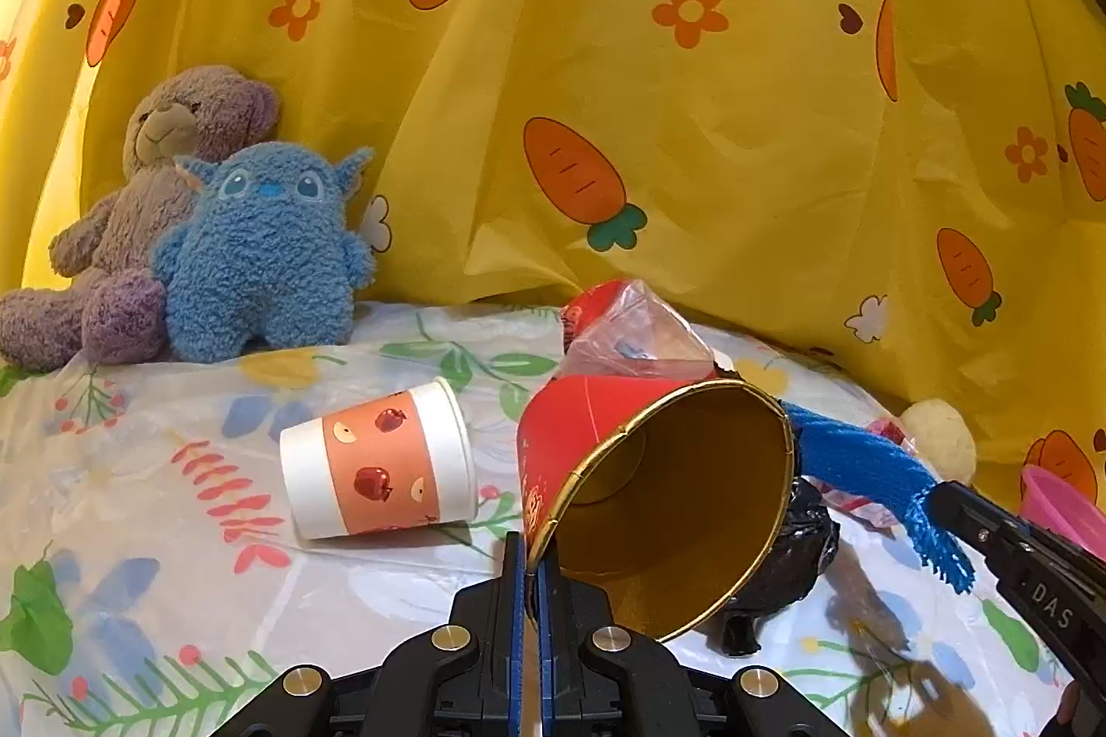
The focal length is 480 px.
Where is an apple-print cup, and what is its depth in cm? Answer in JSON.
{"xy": [390, 463], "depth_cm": 19.1}
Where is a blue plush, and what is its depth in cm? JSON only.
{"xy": [265, 259], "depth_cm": 31.1}
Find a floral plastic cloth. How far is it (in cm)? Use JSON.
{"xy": [191, 589], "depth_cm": 16.5}
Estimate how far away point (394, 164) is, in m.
0.362
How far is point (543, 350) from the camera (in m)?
0.414
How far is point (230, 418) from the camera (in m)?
0.269
